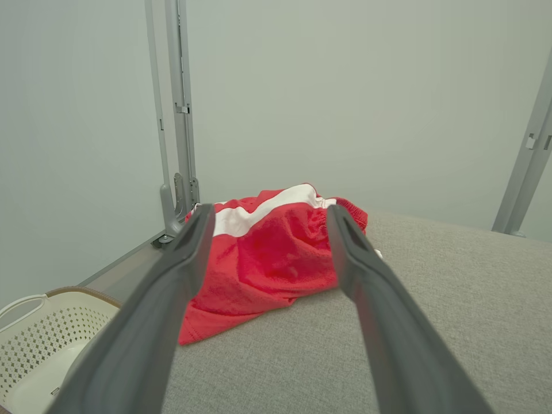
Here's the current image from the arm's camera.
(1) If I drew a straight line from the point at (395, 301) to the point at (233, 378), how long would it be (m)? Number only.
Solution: 0.225
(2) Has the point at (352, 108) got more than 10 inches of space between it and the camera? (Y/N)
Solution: Y
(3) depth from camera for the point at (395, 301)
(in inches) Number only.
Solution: 2.8
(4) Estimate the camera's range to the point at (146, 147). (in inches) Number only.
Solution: 32.6
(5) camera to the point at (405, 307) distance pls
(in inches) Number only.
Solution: 2.7
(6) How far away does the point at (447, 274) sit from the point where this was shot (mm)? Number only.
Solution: 364
